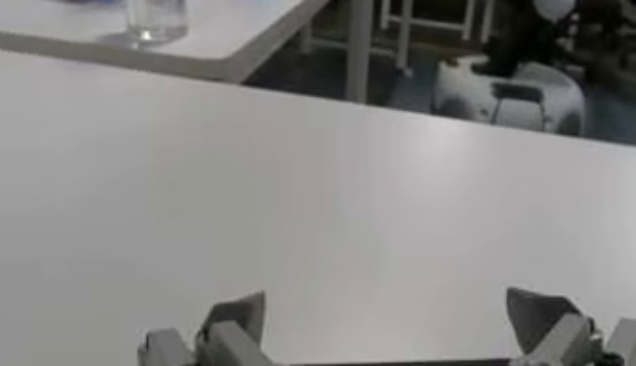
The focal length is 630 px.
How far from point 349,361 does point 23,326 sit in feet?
0.558

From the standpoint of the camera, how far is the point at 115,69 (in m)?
0.678

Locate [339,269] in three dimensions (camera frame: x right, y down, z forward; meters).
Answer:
(0.015, 0.054, 0.391)

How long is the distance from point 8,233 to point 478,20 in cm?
380.8

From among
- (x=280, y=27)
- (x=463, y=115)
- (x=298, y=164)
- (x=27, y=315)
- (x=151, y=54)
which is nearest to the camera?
(x=27, y=315)

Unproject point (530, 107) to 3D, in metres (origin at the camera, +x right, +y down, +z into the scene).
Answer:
(0.746, -0.264, 2.146)

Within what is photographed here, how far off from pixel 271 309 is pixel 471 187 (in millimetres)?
205

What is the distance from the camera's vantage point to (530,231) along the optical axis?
0.432 metres

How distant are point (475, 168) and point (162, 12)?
0.421 meters

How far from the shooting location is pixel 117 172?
49.1 cm

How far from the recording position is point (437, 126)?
582 millimetres

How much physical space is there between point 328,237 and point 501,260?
0.116 meters

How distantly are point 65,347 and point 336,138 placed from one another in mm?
290

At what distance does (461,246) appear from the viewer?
41.4 cm

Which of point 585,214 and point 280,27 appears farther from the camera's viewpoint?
point 280,27

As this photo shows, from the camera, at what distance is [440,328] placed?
0.344 metres

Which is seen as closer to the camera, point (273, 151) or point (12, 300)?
point (12, 300)

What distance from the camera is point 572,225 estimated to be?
17.36 inches

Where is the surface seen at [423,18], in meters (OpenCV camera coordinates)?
(0.678, -1.039, 3.984)

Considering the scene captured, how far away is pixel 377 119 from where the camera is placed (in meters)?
0.594

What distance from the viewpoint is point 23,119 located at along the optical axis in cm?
56.6

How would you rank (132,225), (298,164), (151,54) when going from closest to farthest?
(132,225)
(298,164)
(151,54)

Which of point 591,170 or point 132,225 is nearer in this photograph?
point 132,225
